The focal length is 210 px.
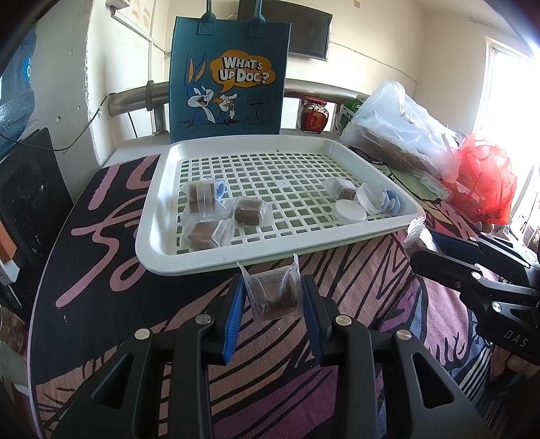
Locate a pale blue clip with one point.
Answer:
[219, 189]

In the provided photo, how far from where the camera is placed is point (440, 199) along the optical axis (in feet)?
1.063

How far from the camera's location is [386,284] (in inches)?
6.79

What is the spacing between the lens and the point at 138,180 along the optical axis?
0.865ft

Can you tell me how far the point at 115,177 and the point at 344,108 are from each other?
0.595 metres

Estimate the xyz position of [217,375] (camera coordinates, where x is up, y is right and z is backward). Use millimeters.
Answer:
(-96, -35, -105)

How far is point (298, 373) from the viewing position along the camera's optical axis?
0.111 metres

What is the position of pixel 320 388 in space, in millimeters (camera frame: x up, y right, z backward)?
(-107, 32, -103)

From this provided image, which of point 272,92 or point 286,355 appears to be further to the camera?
point 272,92

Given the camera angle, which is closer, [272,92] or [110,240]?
[110,240]

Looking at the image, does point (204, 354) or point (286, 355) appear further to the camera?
point (286, 355)

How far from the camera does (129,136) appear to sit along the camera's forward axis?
49.4 centimetres

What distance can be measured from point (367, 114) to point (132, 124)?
2.291 feet

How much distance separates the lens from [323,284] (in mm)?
169

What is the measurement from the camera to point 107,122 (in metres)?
0.337

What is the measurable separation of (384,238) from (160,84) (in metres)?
0.560

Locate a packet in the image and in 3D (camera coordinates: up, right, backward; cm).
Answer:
[275,295], at (-3.7, 0.2, -10.7)

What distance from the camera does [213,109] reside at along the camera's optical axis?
0.391 meters

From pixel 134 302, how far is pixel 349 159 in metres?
0.368
